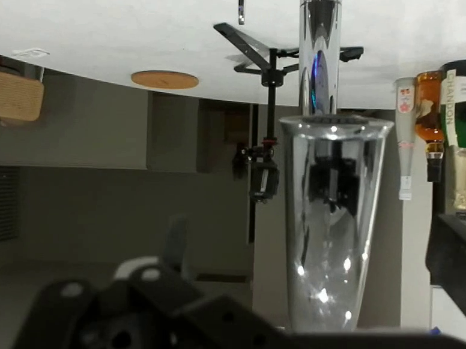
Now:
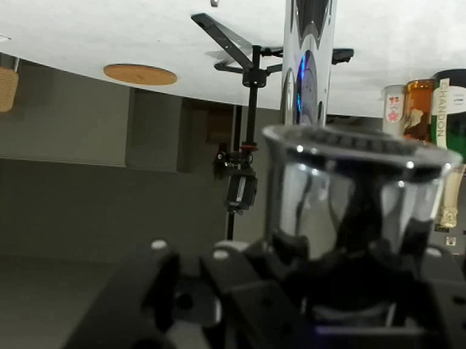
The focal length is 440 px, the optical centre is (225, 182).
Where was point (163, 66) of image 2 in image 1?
[186, 71]
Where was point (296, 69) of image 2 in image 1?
[310, 68]
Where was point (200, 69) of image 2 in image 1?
[220, 72]
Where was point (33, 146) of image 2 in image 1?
[58, 152]
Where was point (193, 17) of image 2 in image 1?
[215, 26]
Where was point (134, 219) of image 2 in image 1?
[156, 220]
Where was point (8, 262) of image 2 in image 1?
[37, 266]
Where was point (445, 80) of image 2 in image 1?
[452, 71]
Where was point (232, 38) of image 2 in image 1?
[250, 43]
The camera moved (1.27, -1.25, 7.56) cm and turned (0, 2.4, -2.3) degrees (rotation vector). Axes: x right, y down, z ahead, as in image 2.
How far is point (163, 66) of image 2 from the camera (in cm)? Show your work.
In image 1: (186, 71)
Lens distortion: small
With the camera's turn undone = (186, 71) rotated by (0, -2.4, 2.3) degrees = (172, 69)
Shift in x = 172 - 163 = 9 px, too small to triangulate
Depth ≈ 104.7 cm
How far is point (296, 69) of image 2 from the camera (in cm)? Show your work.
In image 1: (310, 68)
Lens distortion: small
With the camera's turn undone = (310, 68) rotated by (0, -2.4, 2.3) degrees = (295, 72)
Shift in y = 72 - 69 = 3 px, too small to triangulate
Depth ≈ 31.0 cm
